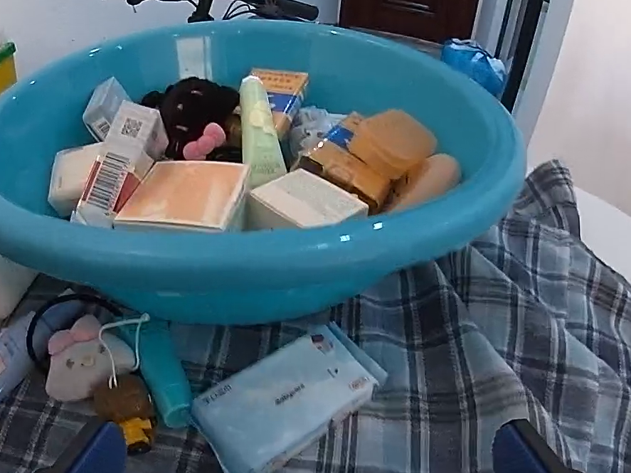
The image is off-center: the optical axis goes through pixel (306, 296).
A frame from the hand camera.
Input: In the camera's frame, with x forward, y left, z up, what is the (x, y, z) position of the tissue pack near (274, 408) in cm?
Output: (17.8, 1.3, -4.7)
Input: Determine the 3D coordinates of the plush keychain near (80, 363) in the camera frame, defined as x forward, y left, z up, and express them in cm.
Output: (18.0, 10.2, -3.2)
